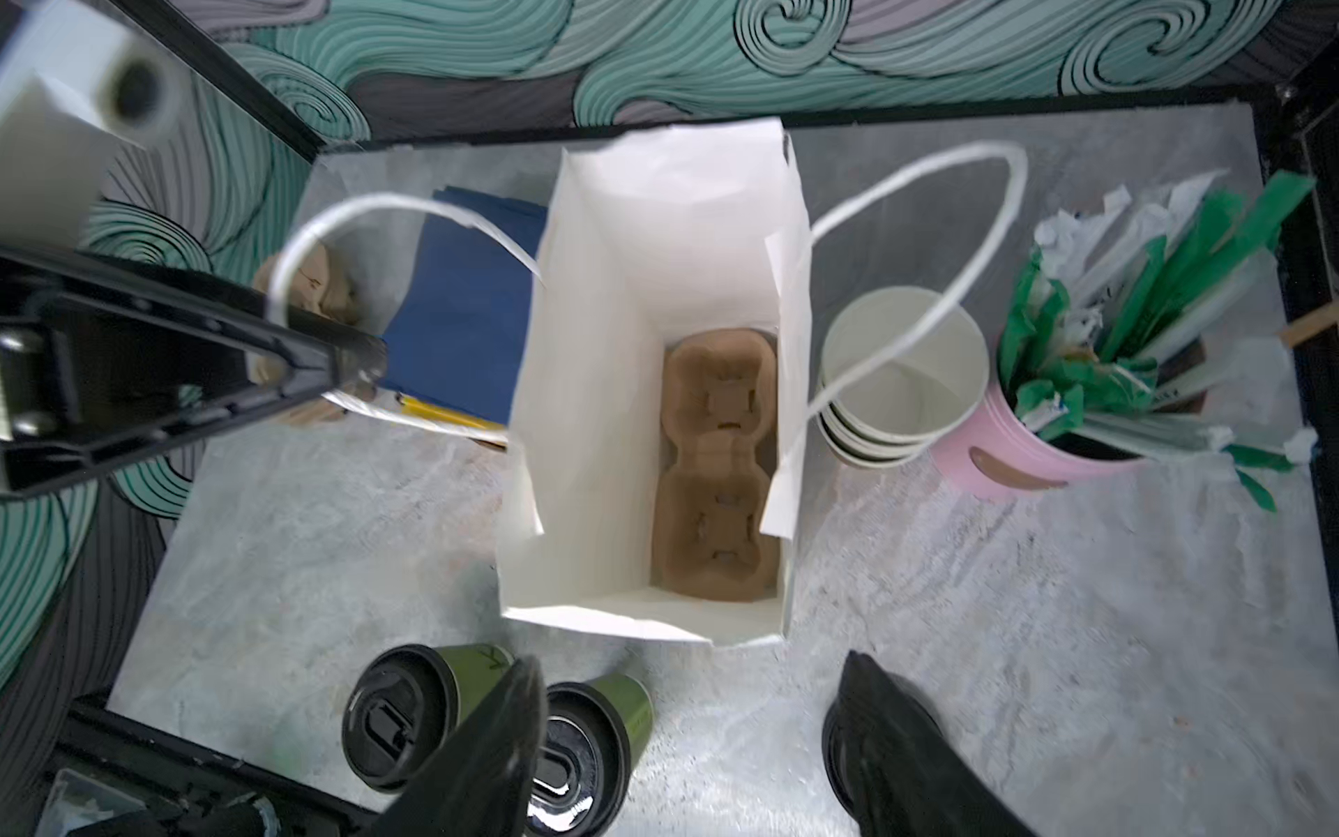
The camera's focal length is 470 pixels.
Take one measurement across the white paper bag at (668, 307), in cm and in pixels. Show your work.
Real size ≈ 21.8 cm
Endpoints: (638, 637), (685, 127)
Size in the image = sqrt((685 - 638)^2 + (637 - 127)^2) = 512 px
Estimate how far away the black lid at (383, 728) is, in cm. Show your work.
Real size ≈ 2.2 cm
Endpoints: (350, 766), (443, 661)
Size in the image = sqrt((443 - 350)^2 + (766 - 661)^2) = 140 px
Depth = focal length * real size / size in the image = 470 * 2.2 / 140 = 7.4 cm
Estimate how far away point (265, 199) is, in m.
0.691
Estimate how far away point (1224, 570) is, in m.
0.347
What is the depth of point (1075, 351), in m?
0.216
